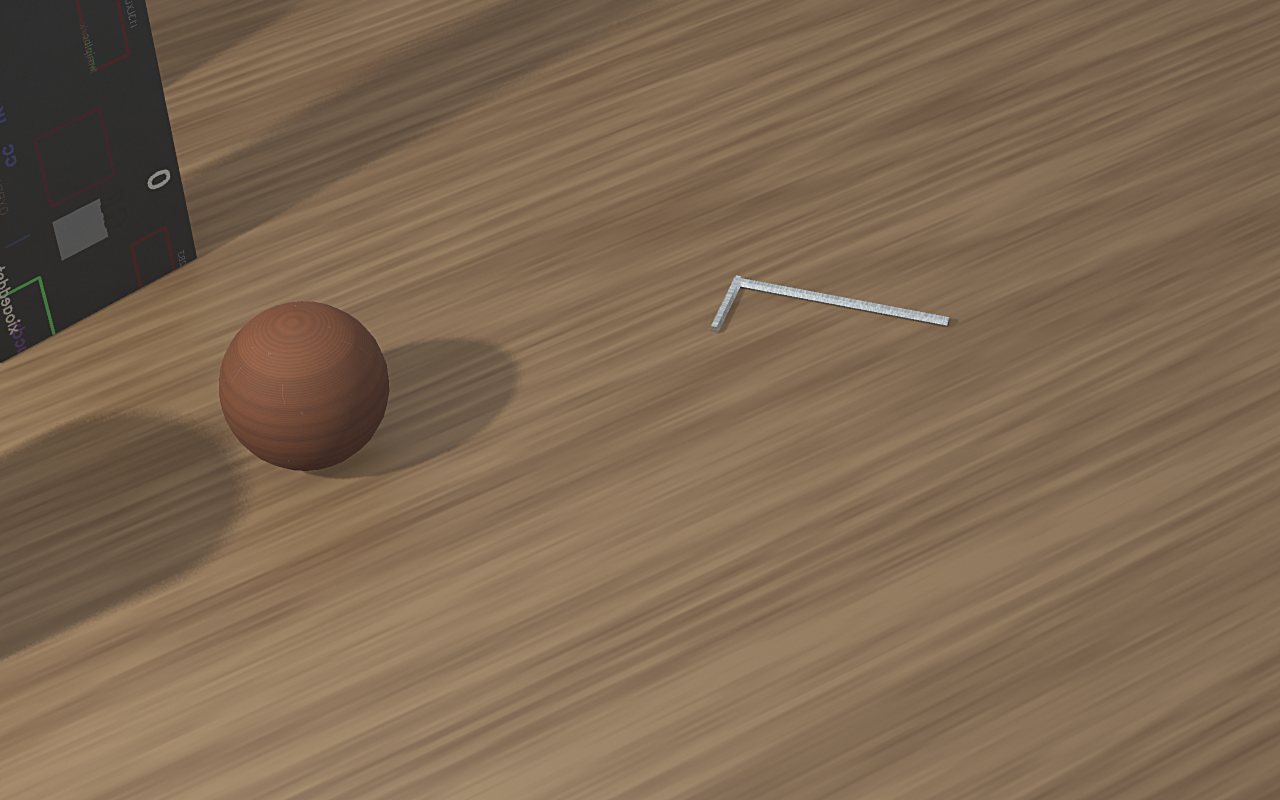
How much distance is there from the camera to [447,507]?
0.84 m

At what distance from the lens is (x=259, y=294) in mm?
931

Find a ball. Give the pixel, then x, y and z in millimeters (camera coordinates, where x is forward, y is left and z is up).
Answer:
[303,386], at (821, 109, 4)

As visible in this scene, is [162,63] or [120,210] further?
[162,63]

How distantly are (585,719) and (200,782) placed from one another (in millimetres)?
118

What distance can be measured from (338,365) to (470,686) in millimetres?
117

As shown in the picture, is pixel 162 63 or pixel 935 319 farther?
pixel 162 63

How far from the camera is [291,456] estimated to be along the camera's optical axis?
2.736 feet

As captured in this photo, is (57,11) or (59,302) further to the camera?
(59,302)

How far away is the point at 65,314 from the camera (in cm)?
91.6

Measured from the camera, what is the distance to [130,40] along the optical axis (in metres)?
0.87

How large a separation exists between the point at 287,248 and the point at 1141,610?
35.0cm

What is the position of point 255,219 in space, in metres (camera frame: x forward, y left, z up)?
(0.964, 0.146, 0.069)

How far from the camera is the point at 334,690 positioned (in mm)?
787

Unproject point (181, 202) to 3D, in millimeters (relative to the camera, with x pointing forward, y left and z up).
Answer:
(927, 168, 72)

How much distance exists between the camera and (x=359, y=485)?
854mm

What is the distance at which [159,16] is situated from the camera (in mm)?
1069

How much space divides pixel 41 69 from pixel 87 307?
0.10 meters
